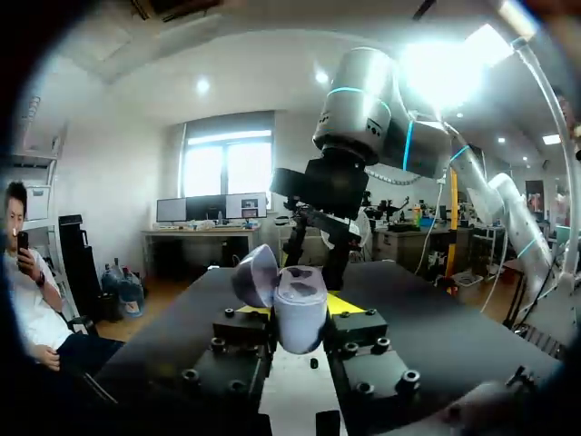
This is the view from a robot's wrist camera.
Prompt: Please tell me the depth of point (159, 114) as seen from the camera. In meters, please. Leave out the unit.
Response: 2.08

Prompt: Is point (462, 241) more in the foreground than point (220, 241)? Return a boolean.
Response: true

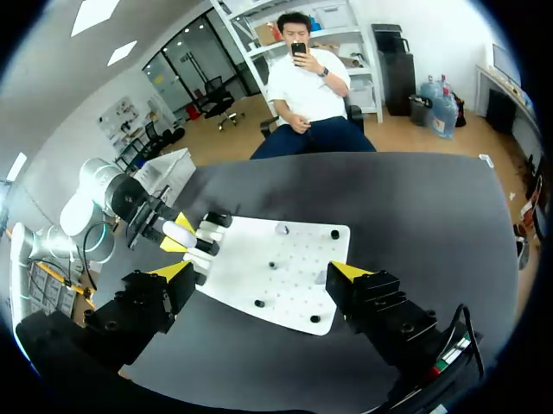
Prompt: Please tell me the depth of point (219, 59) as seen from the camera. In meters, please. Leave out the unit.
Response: 2.95

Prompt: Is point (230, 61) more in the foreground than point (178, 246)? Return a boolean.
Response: false

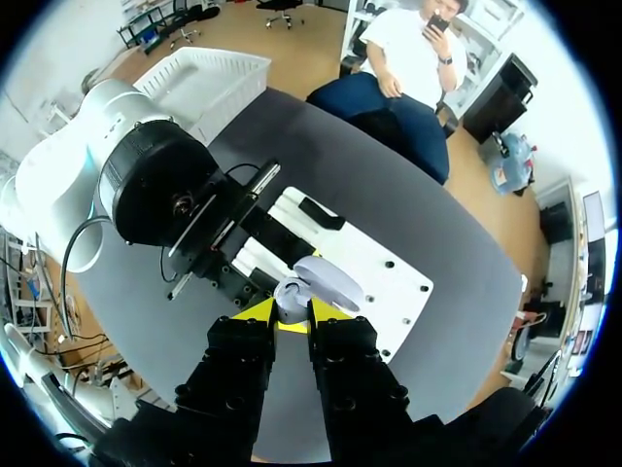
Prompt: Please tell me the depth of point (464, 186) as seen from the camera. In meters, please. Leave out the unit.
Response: 1.18

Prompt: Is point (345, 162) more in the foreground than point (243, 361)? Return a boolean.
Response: false

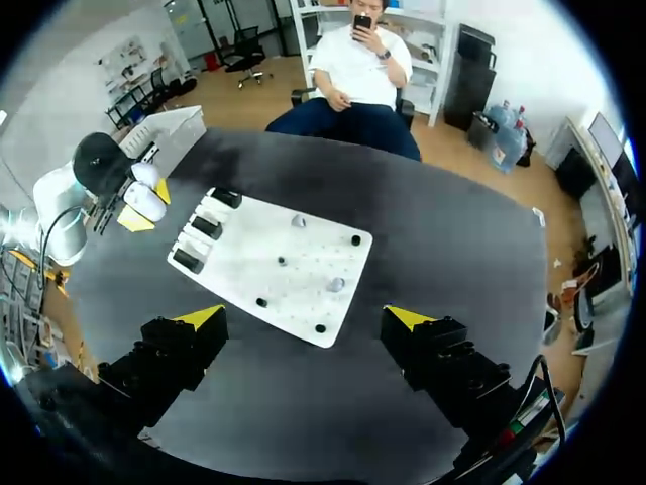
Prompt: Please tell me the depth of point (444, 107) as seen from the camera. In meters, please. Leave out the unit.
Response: 1.49

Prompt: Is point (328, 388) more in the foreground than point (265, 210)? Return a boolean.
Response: true

